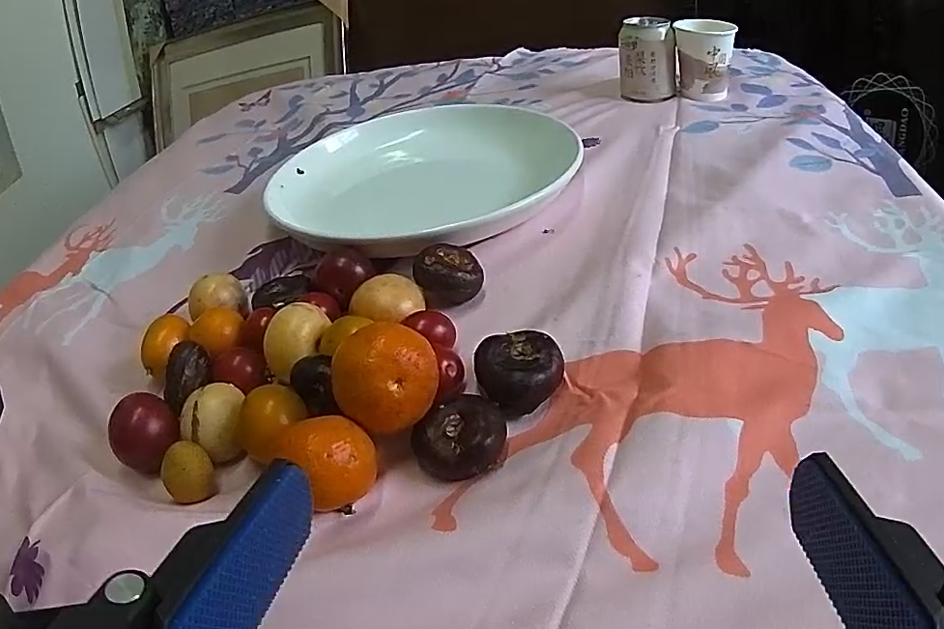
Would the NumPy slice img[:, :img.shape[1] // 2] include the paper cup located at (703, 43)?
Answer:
No
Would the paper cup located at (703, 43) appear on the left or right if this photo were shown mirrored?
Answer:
Left
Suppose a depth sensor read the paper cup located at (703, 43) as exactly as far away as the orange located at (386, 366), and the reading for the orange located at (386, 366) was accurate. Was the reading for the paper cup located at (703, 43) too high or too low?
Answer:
Too low
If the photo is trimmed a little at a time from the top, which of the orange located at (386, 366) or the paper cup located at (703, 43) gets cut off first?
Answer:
The paper cup
